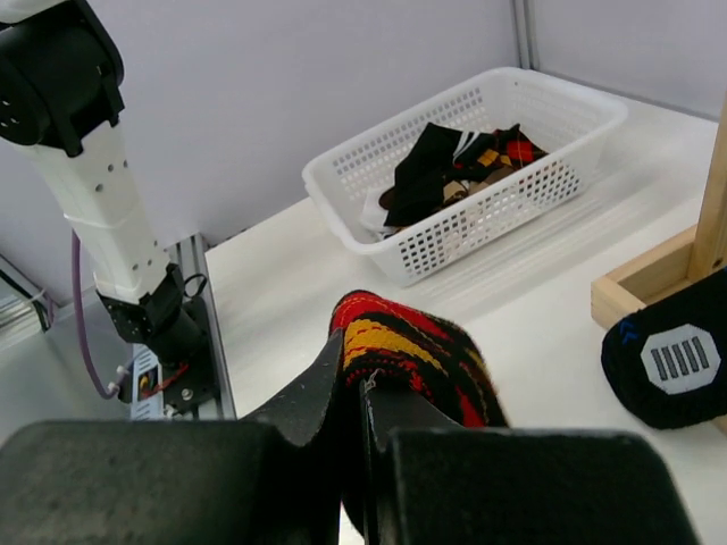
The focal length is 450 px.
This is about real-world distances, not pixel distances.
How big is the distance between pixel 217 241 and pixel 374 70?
430 mm

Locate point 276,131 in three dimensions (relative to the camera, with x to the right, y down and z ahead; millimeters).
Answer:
(-154, -257, 788)

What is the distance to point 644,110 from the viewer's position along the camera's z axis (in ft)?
2.11

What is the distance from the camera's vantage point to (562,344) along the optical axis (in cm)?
42.3

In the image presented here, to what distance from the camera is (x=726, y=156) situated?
32.7 cm

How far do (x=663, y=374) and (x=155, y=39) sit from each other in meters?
0.75

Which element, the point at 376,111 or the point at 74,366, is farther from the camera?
the point at 376,111

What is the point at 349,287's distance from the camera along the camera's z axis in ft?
1.92

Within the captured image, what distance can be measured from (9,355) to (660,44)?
1.13m

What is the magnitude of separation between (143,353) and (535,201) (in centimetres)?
56.0

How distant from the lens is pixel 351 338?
0.388ft

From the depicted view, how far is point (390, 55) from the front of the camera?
78.9 centimetres

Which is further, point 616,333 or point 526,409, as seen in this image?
point 526,409

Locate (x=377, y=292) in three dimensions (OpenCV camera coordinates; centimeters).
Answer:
(1.8, 2.0, 55.9)

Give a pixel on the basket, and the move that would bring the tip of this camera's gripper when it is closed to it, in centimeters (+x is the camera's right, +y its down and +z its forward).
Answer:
[454,239], offset (10.7, -6.2, 35.7)

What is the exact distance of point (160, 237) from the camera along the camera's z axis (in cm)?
81.6

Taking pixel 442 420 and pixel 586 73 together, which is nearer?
pixel 442 420

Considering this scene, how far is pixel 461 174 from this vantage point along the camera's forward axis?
0.61m
